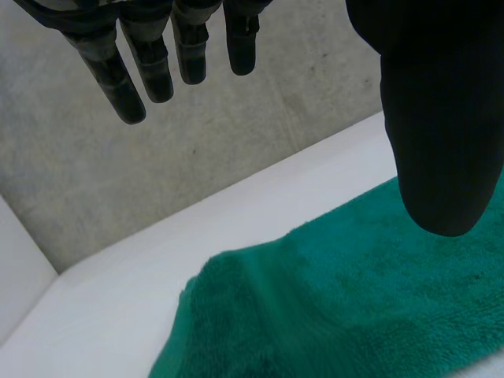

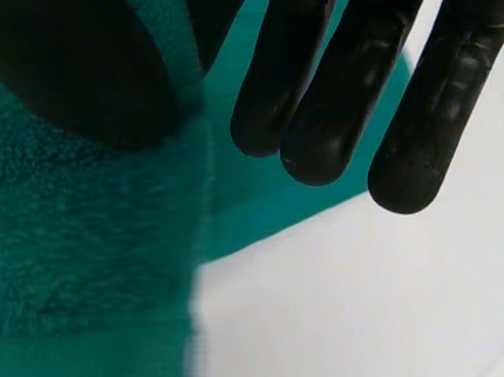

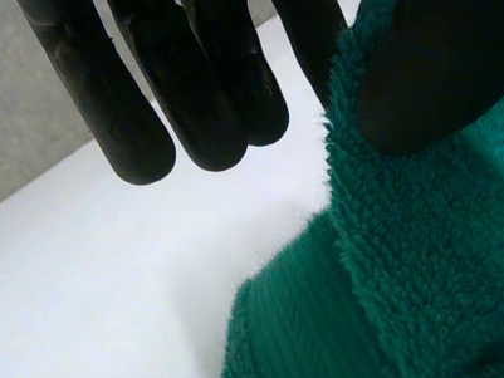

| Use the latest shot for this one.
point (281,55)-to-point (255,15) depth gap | 15.6 centimeters. |
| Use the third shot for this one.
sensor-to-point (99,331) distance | 31.0 centimeters. |
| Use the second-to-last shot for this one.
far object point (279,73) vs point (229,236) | Point (229,236). |
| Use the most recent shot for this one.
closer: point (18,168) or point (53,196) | Point (53,196). |
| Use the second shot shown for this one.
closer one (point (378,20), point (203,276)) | Point (378,20). |
